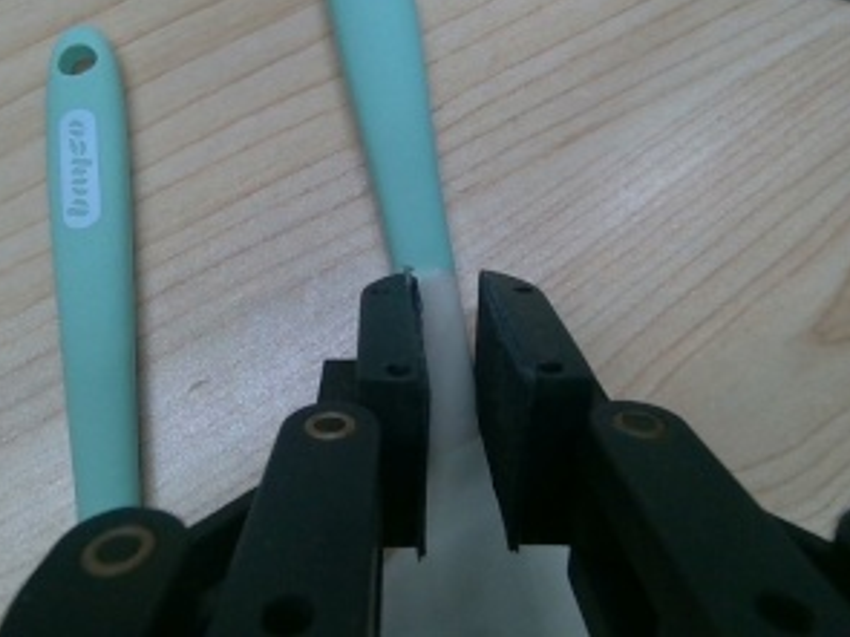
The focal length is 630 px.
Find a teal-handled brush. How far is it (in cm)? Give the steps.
Location: (85, 99)
Edges: (56, 273), (131, 269)
Apparent size = sqrt((131 - 56)^2 + (273 - 269)^2) = 75 px
True size: about 1.3 cm
Depth = focal length * true size / apparent size = 630 * 1.3 / 75 = 10.9 cm
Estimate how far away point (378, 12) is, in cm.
11.8
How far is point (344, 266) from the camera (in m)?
0.119
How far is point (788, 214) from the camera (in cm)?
12.0
